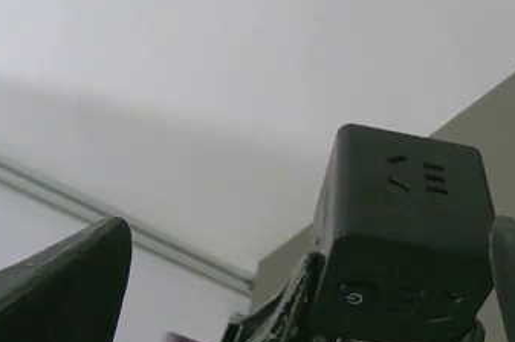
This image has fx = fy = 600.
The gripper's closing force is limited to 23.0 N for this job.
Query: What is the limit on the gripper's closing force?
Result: 23.0 N
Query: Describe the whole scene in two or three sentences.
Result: A dark cube-shaped power strip with socket slots and a power button is seen from below, between dark gripper fingers at the edges of the view. Behind it are a pale, plain ceiling and wall surfaces, with a long trim line running diagonally on the left.
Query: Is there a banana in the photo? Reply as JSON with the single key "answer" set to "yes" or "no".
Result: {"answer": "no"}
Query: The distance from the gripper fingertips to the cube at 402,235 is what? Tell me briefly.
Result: Around 5.4 cm, I'd say.
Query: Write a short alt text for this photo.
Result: A dark cube-shaped power outlet near a robot gripper, with a pale ceiling behind.
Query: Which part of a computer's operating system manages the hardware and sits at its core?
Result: The kernel
